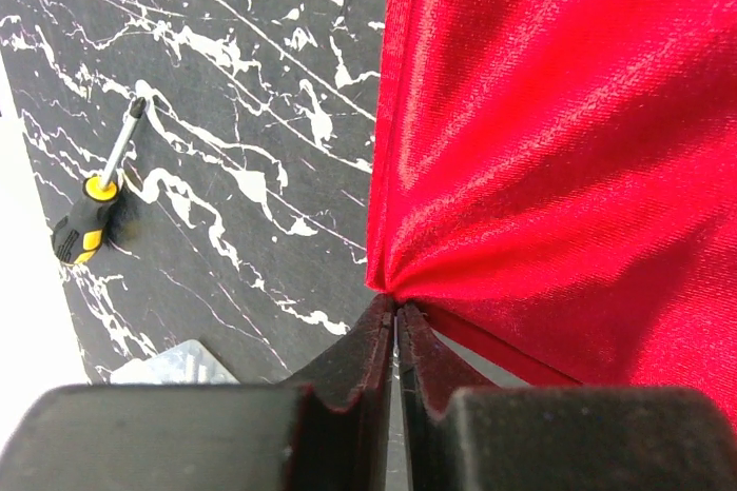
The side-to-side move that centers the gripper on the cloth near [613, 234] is 49 millimeters to the right.
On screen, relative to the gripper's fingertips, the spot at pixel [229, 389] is lower.
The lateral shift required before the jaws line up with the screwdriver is 190 millimeters to the left.
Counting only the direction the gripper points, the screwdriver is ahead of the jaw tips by 95 millimeters.
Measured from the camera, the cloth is 101 millimeters away.
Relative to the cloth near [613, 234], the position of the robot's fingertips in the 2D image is lower.
